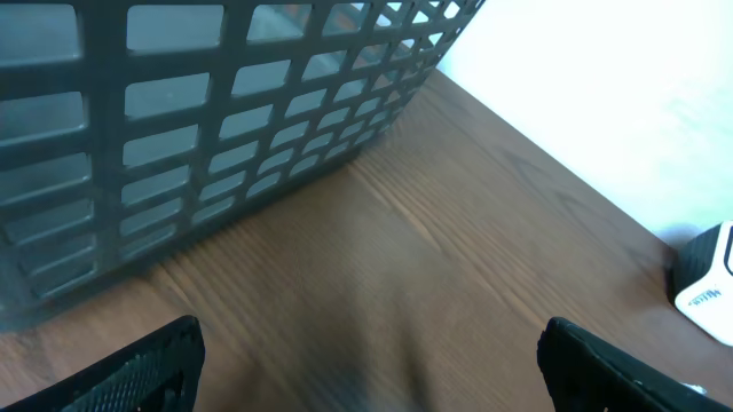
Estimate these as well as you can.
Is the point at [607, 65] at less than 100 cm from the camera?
yes
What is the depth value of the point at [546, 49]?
roughly 51.9 cm
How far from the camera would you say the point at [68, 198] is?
roughly 11.6 cm
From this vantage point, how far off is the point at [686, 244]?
roughly 51.6 cm
